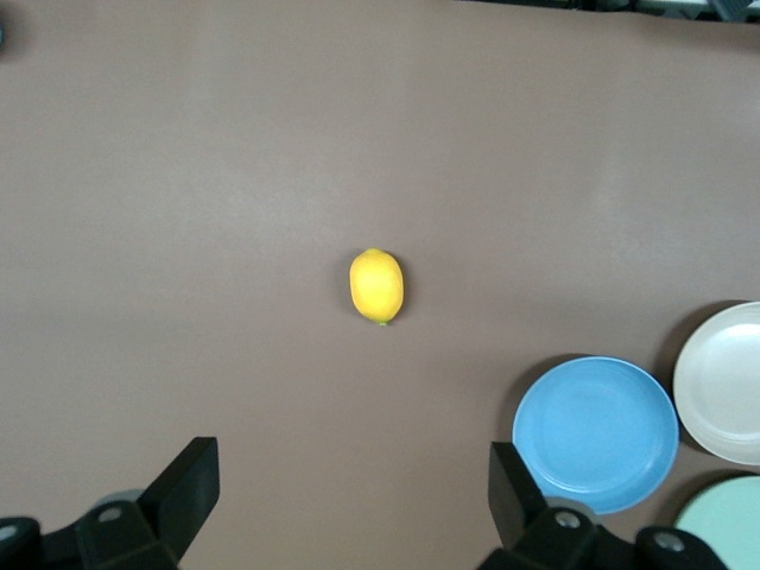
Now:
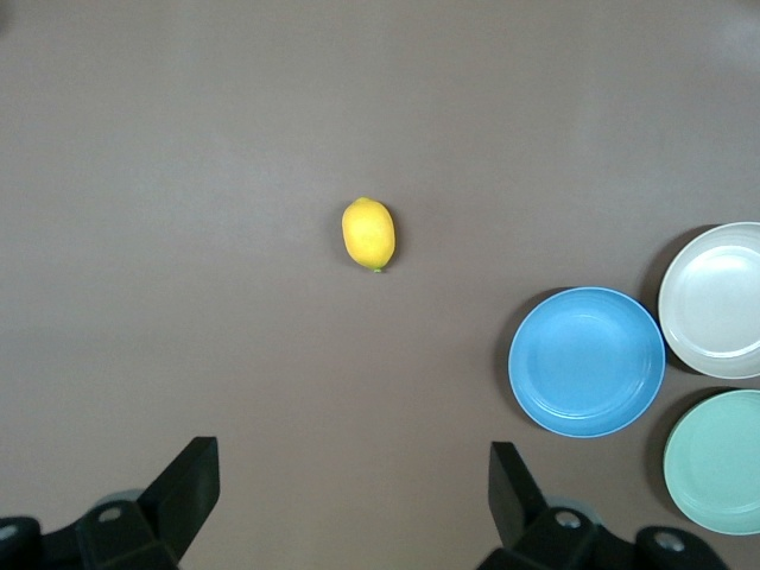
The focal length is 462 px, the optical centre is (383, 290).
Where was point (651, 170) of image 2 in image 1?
[673, 239]
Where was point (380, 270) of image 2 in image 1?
[386, 323]
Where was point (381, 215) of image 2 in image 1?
[391, 270]
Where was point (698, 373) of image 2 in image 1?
[712, 454]
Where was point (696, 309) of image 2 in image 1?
[713, 387]
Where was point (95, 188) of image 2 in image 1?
[99, 216]
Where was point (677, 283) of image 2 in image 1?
[695, 358]
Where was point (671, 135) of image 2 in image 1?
[696, 205]
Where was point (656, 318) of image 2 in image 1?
[670, 394]
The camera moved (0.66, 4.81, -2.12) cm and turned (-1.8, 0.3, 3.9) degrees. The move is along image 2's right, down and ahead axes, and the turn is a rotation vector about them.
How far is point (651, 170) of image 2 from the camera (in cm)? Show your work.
In image 1: (673, 239)
Lens distortion: small
Without the rotation = (673, 239) rotated by (1.8, -0.3, -3.9) degrees = (666, 205)
Shift in y = 205 - 170 = 35 px
Pixels from centre = 205 - 290 = -85 px
Depth = (focal length * move down - pixels from centre * move ahead) / shift = (462 * 4.81 - (-85) * (-2.12)) / 35 = (2222.22 - 180.2) / 35 = 2042.02 / 35 = 58.3 cm
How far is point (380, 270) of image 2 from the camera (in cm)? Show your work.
In image 1: (386, 323)
Lens distortion: small
Without the rotation = (386, 323) rotated by (1.8, -0.3, -3.9) degrees = (385, 308)
Shift in y = 308 - 270 = 38 px
Pixels from centre = 308 - 290 = 18 px
Depth = (focal length * move down - pixels from centre * move ahead) / shift = (462 * 4.81 - 18 * (-2.12)) / 38 = (2222.22 - (-38.16)) / 38 = 2260.38 / 38 = 59.5 cm
